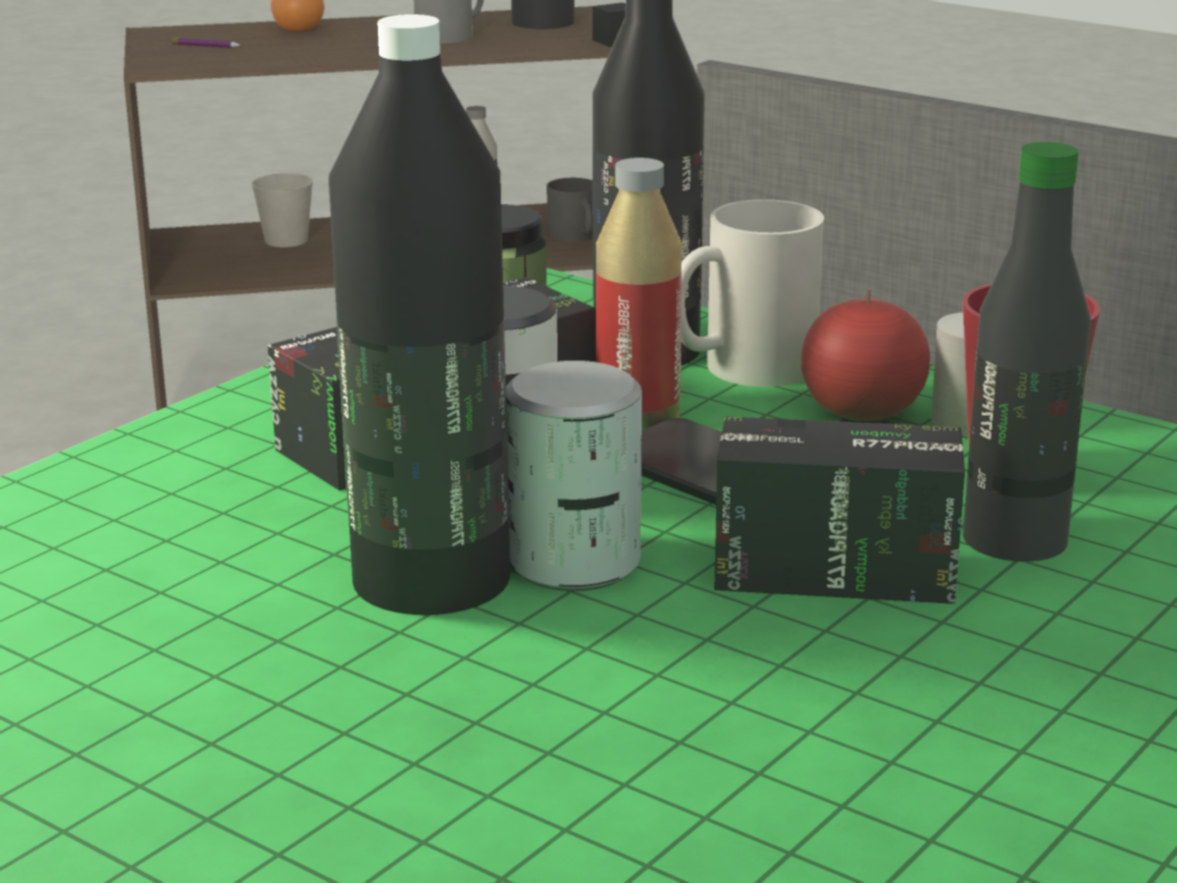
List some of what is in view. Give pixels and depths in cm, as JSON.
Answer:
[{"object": "bottle", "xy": [1030, 374], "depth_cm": 110.5}]

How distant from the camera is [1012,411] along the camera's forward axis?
3.665ft

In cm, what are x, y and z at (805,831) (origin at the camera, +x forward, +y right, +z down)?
(91.4, 9.7, 17.5)

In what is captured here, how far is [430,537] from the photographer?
42.48 inches

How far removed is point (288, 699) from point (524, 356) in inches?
10.21

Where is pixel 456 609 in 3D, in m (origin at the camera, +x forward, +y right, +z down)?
(1.100, -0.071, 0.091)

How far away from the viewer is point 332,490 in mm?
1242

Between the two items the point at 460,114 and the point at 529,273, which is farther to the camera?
the point at 529,273

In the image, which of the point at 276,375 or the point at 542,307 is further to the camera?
the point at 276,375

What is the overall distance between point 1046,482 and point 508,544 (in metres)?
0.300

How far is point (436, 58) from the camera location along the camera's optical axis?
101.3 centimetres

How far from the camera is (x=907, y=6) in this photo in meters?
5.999

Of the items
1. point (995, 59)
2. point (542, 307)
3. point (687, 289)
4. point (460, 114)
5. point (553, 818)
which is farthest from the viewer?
point (995, 59)

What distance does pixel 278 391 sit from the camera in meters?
1.270

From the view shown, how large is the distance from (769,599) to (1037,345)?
0.199 metres

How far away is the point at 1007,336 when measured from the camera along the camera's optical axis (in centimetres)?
110.3

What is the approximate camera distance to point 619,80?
1347 mm

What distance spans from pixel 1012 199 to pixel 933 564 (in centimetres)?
63.1
